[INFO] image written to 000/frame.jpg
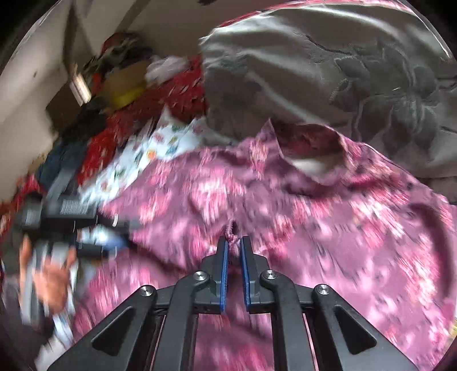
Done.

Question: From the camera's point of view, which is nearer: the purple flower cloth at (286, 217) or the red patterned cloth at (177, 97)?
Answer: The purple flower cloth

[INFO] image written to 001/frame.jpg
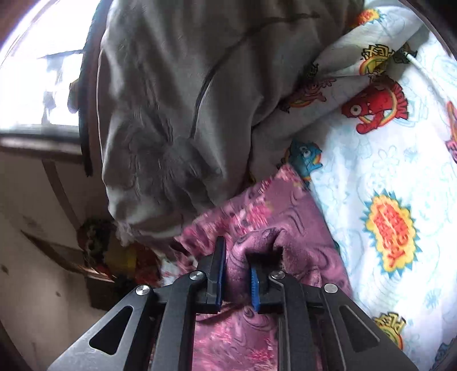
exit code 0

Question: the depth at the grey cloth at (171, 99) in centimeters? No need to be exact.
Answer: ~12 cm

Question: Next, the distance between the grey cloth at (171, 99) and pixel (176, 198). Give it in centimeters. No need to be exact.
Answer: ~13 cm

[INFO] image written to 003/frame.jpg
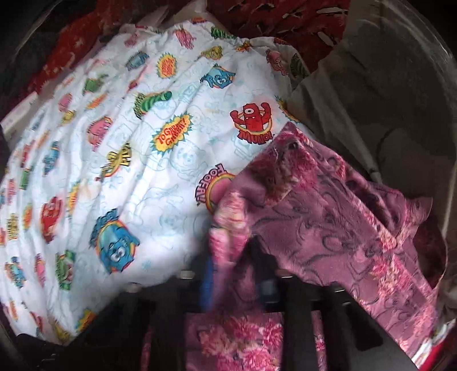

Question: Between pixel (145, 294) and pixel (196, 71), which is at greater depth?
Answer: Pixel (196, 71)

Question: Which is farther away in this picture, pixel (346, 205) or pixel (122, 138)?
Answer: Pixel (122, 138)

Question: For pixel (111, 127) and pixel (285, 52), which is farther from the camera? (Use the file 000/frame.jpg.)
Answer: Pixel (111, 127)

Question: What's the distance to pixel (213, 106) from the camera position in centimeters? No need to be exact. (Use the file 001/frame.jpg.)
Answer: ~11 cm

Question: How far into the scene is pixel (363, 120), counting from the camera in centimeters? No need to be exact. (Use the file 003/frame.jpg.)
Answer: ~12 cm

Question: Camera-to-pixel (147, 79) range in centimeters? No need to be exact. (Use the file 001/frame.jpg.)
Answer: ~12 cm

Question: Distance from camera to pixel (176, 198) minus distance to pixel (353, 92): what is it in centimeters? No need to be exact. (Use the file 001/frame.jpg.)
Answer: ~15 cm

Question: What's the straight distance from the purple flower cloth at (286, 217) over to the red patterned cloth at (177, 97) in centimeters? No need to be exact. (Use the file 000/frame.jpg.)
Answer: ~55 cm

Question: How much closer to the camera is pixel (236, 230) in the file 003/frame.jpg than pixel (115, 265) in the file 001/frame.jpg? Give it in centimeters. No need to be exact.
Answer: 73 cm

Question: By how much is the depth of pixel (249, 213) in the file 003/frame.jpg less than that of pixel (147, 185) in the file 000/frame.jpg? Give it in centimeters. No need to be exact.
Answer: 16 cm

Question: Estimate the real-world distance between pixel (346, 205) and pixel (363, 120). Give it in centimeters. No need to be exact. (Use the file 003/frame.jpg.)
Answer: ~9 cm

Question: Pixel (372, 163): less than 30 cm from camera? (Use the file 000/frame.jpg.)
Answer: Yes

